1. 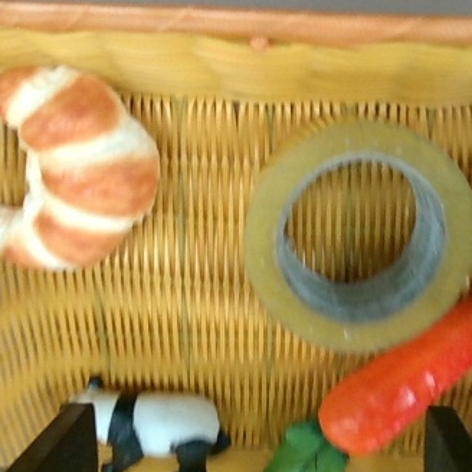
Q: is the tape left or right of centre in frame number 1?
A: right
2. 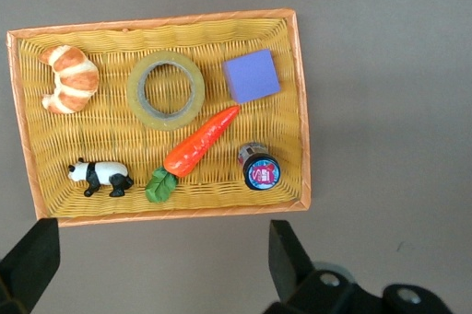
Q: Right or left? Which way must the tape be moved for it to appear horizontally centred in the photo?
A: right
